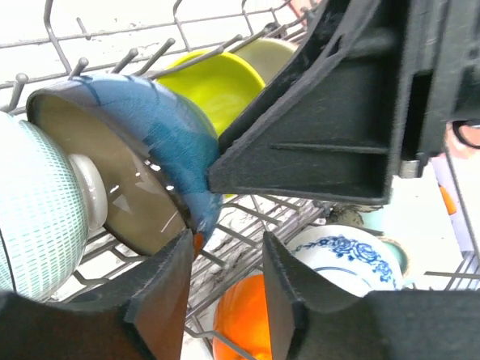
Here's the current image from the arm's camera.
Let me know if the rack @ column 232, row 254 or the blue-flowered white bowl @ column 349, row 256 is nearer to the fingertips. Answer: the blue-flowered white bowl
How far to the left or right of where the gripper is pointing is the yellow-green bowl @ column 221, row 84 (centimeters)? No need to be exact. Don't use digits. Answer: one centimetre to the left
What's the range from the camera to the yellow-green bowl @ column 221, row 84 (centimeters)? No need to be exact. Don't use digits. Answer: twenty-five centimetres
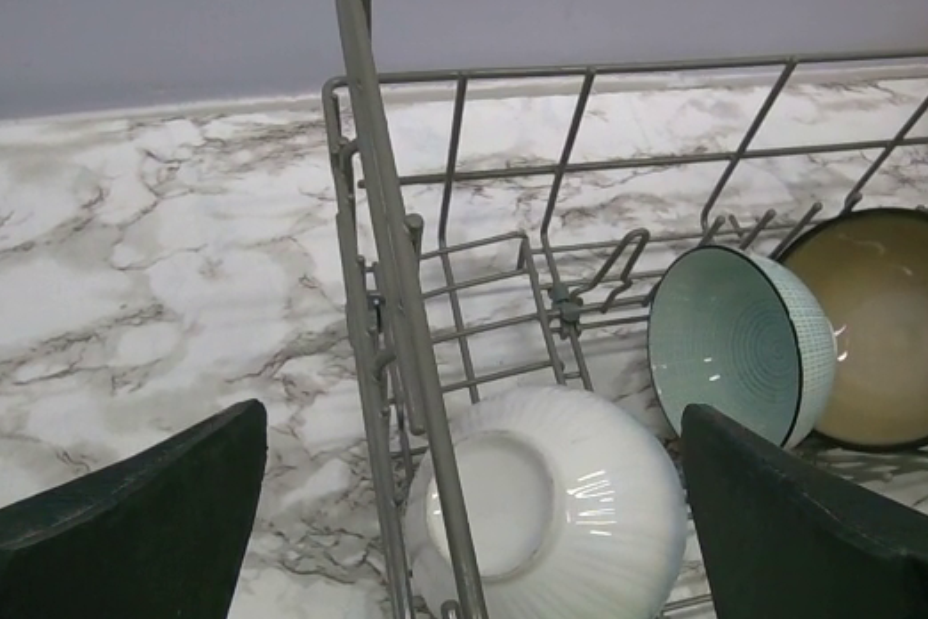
Let me know if the pale teal bowl @ column 740, row 337 or the beige bowl @ column 914, row 296 is nearer to the fingertips. Answer: the pale teal bowl
